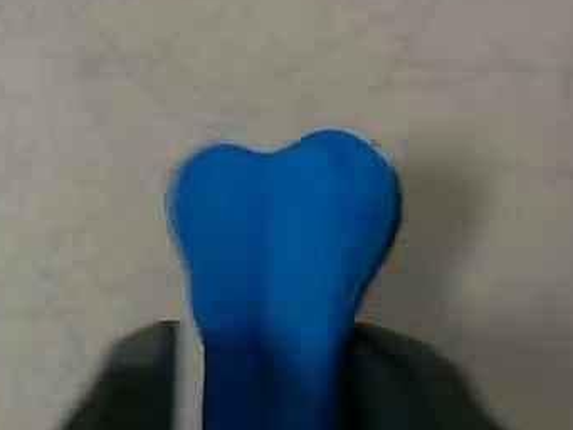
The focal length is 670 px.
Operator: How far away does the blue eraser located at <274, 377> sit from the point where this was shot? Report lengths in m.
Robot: Somewhere near 0.095 m.
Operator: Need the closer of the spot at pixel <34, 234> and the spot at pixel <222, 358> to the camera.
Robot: It looks like the spot at pixel <222, 358> is nearer.
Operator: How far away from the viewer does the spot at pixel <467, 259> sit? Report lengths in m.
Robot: Its depth is about 0.131 m.
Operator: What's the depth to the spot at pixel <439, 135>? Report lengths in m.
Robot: Depth: 0.140 m.
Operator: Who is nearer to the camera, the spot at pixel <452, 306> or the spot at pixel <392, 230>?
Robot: Closer: the spot at pixel <392, 230>
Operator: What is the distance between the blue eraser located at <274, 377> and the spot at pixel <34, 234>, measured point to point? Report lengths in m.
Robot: Roughly 0.069 m in a straight line.
